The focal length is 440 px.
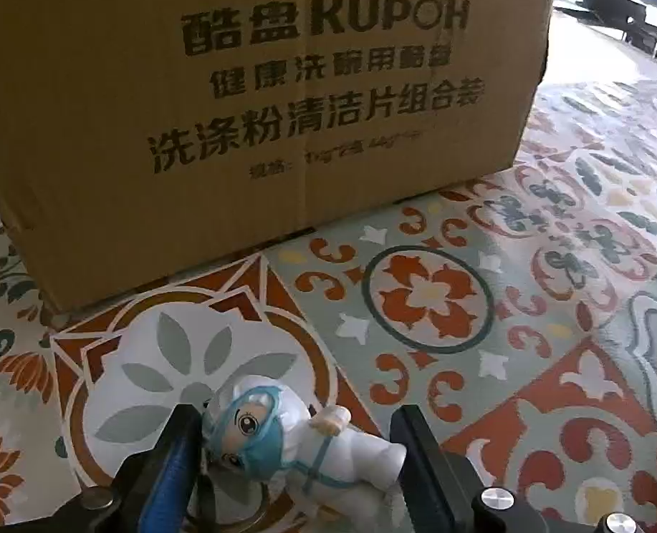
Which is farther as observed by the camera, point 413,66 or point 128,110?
point 413,66

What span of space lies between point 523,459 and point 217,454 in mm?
93

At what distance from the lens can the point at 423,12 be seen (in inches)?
5.19

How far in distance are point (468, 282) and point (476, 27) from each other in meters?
0.10

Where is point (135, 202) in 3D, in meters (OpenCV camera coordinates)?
(-0.061, -0.022, 0.130)

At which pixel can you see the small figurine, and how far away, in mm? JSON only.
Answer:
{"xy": [293, 436], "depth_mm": 92}

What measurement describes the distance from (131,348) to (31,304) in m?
0.06

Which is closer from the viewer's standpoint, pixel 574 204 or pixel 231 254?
pixel 231 254

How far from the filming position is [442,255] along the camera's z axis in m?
0.18

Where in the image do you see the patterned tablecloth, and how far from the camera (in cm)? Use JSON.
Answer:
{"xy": [415, 290], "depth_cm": 16.6}

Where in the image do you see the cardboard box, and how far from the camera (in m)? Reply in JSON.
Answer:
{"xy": [229, 33], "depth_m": 0.109}

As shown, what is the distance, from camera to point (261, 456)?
89 millimetres

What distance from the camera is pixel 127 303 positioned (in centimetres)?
15.4

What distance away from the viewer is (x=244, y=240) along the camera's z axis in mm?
167

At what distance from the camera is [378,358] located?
145mm

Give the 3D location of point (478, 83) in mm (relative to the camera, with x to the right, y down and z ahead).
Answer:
(63, -78, 167)

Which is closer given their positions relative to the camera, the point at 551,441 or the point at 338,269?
the point at 551,441

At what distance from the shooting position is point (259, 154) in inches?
5.63

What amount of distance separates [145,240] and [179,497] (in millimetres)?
90

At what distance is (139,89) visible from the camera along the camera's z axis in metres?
0.11
